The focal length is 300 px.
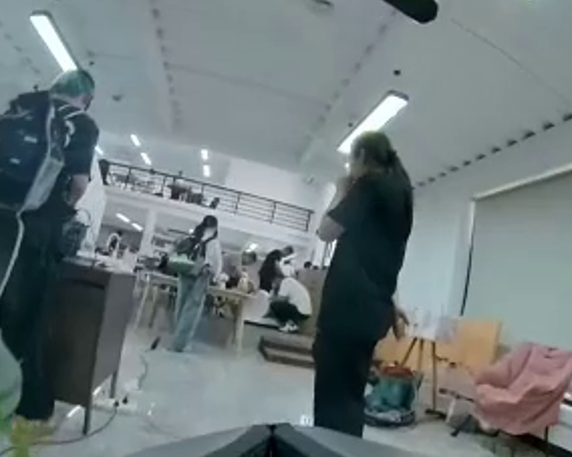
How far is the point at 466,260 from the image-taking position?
140.97 inches

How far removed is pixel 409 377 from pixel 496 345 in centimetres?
114.0

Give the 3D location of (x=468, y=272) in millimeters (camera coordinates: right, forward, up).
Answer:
(2322, 3560, -504)

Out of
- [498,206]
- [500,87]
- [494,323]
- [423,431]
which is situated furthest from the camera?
[498,206]

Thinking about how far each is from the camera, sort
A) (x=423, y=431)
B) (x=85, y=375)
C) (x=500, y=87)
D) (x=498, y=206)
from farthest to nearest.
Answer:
(x=498, y=206) → (x=500, y=87) → (x=423, y=431) → (x=85, y=375)

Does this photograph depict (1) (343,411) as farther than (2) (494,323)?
No

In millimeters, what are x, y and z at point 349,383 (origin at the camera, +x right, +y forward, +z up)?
(262, 1109, -614)

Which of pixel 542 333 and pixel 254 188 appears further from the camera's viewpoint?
pixel 254 188

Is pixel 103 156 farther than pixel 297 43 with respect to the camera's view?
Yes

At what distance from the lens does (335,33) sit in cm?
231.8

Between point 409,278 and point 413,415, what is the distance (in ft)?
8.16

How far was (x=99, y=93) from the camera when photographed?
3578 mm

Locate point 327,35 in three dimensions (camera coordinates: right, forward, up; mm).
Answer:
(346, 2353, 1593)

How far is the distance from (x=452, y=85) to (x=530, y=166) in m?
1.24

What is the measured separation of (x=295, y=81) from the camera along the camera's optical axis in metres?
3.03

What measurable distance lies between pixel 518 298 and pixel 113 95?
16.575 feet

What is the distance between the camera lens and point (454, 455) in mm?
1560

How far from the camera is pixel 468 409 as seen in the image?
7.039 ft

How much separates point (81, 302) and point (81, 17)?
2.82m

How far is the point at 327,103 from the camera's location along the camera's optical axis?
3.28 metres

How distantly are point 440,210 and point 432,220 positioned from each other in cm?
19.8

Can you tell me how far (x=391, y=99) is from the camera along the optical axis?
245.3 centimetres

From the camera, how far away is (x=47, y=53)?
2.75m
